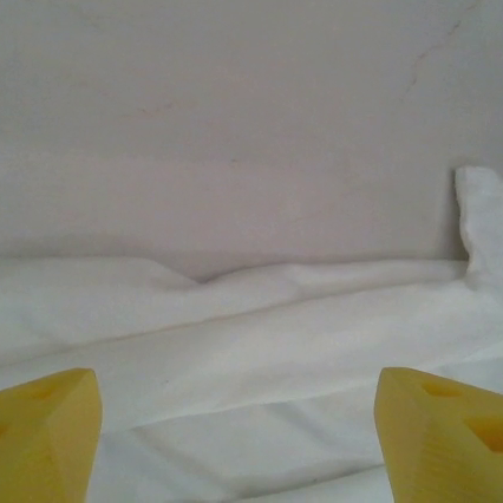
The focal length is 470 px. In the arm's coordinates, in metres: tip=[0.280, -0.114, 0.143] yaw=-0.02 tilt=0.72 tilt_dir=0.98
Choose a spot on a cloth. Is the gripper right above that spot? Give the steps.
Cloth: pixel (239, 378)
Where the gripper would land: (119, 336)
Offset right in the image ≈ 0.058 m
Offset up in the image ≈ -0.024 m
Image right, in the arm's axes = (cos(yaw), sin(yaw)) = (cos(-0.02), sin(-0.02)) = (1.000, -0.020)
Image up, in the arm's axes = (-sin(yaw), cos(yaw)) = (0.020, 1.000)
Move = offset right × image right + offset up × image up = 0.058 × (1.000, -0.020) + (-0.024) × (0.020, 1.000) = (0.058, -0.025) m
Goal = tip + move = (0.280, -0.114) + (0.058, -0.025) = (0.338, -0.139) m
Length of the move = √(0.058² + (-0.025)²) = 0.063 m
Lined up (within 0.02 m)? 0.063 ≥ 0.02, so no
